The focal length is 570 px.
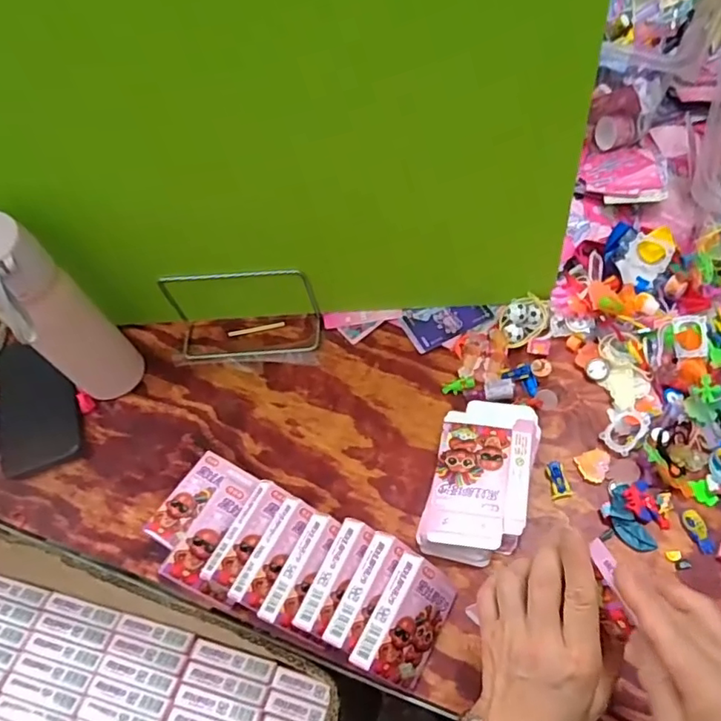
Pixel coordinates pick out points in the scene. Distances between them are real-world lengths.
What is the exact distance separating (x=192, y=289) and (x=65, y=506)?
25.7 cm

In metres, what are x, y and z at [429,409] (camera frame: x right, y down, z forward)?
(0.074, 0.054, 0.576)

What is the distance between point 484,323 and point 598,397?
0.147 meters

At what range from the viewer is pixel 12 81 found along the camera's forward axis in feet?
1.942

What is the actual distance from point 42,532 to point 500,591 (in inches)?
17.60

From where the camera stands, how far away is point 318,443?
576 mm

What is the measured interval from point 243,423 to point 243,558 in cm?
16.8

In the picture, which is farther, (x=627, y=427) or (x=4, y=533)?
(x=4, y=533)

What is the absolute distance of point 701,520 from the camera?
450mm

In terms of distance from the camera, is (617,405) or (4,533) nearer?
(617,405)

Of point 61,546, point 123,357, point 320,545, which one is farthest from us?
point 123,357

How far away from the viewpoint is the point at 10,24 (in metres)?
0.580

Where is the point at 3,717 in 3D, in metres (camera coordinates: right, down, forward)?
(-0.362, 0.373, 0.601)

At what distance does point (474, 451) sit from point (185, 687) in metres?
0.385

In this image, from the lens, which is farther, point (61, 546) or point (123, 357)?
point (123, 357)

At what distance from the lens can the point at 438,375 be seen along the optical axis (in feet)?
1.957

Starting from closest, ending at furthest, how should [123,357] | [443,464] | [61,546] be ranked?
[443,464] < [61,546] < [123,357]

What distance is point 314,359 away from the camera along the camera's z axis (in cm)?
63.5

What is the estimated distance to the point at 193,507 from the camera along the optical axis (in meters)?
0.533

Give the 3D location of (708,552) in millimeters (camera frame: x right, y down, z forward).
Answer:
(306, 169, 442)

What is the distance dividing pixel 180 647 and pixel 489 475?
1.233ft

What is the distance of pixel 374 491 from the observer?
53.6cm

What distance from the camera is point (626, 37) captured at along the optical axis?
73.4 cm
